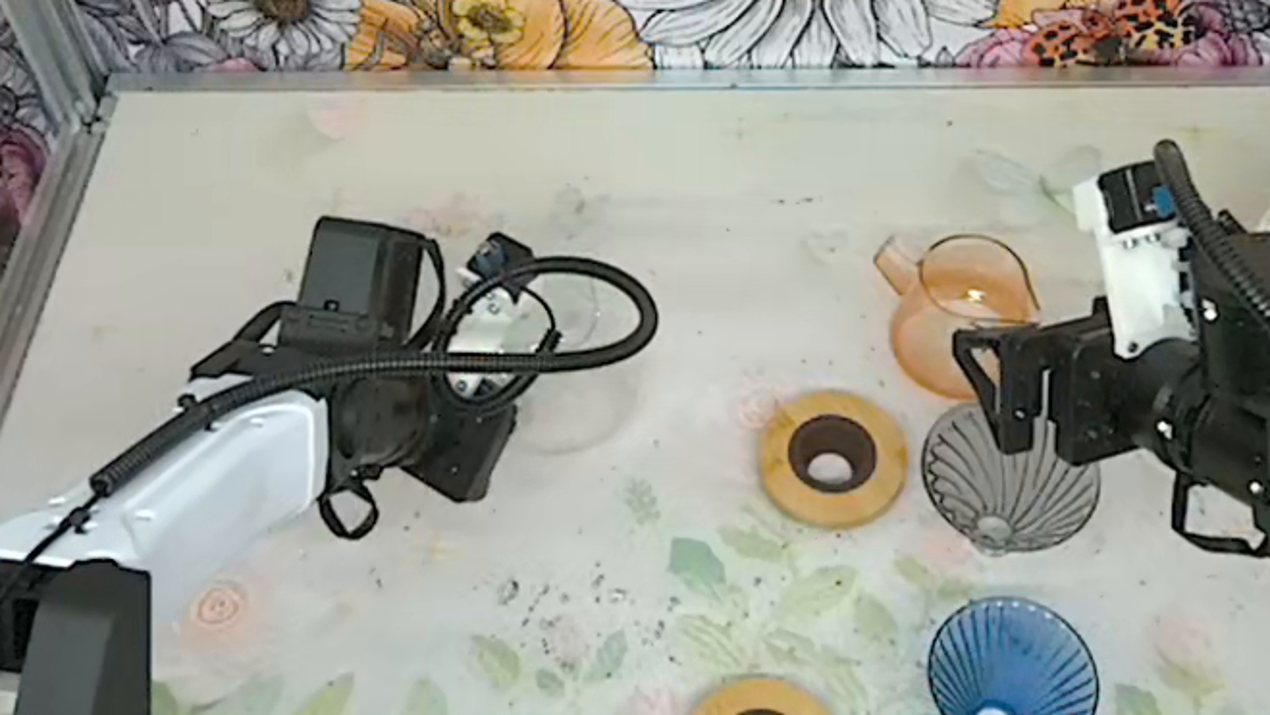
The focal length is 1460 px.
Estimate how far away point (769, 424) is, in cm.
101.7
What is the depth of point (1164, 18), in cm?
124.0
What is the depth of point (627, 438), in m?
1.005
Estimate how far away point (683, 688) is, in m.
0.900
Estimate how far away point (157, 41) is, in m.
1.256
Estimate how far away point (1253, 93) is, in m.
1.238
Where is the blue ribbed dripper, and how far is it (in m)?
(1014, 679), 0.883 m
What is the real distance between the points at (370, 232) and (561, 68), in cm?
54.9
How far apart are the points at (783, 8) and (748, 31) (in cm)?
3.8
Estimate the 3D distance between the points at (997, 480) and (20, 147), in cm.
82.2
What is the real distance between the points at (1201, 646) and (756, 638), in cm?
28.0
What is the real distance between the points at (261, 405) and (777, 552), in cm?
43.3
